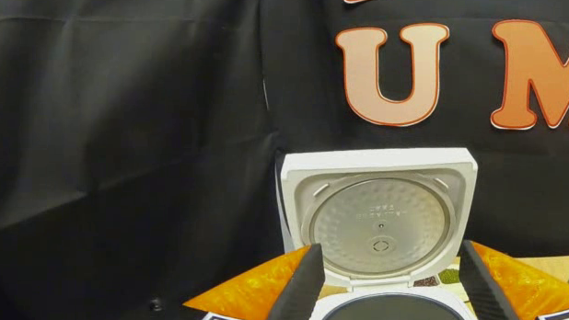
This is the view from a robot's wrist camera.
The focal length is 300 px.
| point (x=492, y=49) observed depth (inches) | 21 |
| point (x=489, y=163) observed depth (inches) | 23 |
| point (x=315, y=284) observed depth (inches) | 6 |
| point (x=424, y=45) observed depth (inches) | 25 |
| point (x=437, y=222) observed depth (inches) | 13 |
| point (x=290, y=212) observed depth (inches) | 14 |
